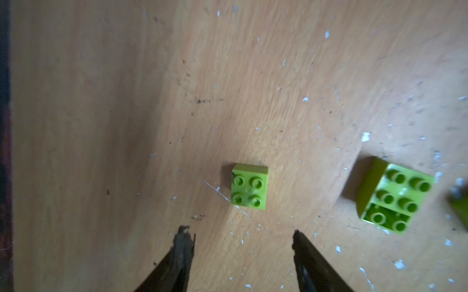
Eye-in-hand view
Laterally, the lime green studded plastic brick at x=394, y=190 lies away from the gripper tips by 0.119 m to the right.
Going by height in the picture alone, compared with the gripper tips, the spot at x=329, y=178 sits higher.
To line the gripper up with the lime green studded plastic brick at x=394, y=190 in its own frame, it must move 0.004 m up.
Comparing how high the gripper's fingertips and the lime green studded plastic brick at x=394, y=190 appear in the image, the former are lower.
